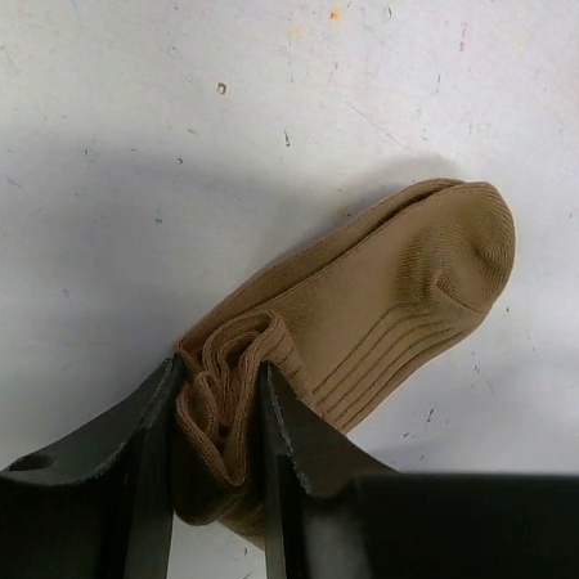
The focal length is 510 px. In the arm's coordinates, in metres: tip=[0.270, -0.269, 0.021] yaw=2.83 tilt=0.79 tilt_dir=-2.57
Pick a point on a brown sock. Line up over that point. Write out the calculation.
Brown sock: pixel (354, 312)
Spot straight below the gripper: (222, 371)
Offset right in the image ~ 0.054 m
Offset up in the image ~ 0.010 m
Image right, in the arm's axes = (cos(yaw), sin(yaw)) = (cos(2.83), sin(2.83)) = (-0.952, 0.307)
Image up, in the arm's axes = (-sin(yaw), cos(yaw)) = (-0.307, -0.952)
Move = offset right * image right + offset up * image up = 0.054 * (-0.952, 0.307) + 0.010 * (-0.307, -0.952) = (-0.054, 0.007) m
Goal = tip + move = (0.270, -0.269) + (-0.054, 0.007) = (0.216, -0.262) m
Length of the move = sqrt((-0.054)**2 + 0.007**2) = 0.054 m
Lined up before the move (within 0.02 m)? 0.054 >= 0.02, so no
